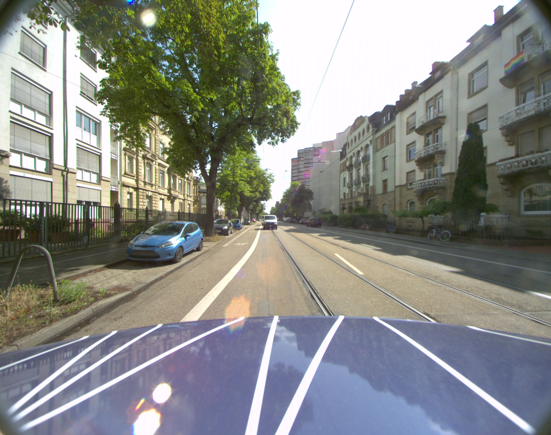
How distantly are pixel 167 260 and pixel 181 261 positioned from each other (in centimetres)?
132

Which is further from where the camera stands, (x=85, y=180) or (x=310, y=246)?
(x=85, y=180)

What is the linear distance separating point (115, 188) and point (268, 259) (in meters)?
18.6

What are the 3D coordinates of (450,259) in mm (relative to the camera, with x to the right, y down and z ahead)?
(7124, 1644, 7900)

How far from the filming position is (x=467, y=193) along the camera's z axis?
1197 cm

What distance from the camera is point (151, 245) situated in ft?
21.3

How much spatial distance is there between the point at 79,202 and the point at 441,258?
2298 centimetres

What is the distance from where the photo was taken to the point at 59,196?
13.1 metres

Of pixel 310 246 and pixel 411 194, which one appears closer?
pixel 310 246

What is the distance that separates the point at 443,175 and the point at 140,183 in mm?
31611

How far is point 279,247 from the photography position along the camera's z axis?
1090 centimetres

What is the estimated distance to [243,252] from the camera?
947 cm

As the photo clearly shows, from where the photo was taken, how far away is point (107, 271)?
6086 millimetres

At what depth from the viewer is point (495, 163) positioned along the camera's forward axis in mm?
15173

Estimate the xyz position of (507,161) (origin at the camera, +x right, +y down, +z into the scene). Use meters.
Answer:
(16.82, -4.22, 14.10)

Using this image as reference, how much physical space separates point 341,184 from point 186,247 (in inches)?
1714

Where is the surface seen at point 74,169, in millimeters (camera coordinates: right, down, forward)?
(-14693, -3676, 14102)

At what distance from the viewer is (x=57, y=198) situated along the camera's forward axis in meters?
12.9

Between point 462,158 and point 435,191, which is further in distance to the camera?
point 435,191

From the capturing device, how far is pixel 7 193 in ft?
34.3

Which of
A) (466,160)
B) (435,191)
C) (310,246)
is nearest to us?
(310,246)

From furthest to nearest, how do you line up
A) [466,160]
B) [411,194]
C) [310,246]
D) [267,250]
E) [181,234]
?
[411,194], [466,160], [310,246], [267,250], [181,234]

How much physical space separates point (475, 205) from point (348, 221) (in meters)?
16.1
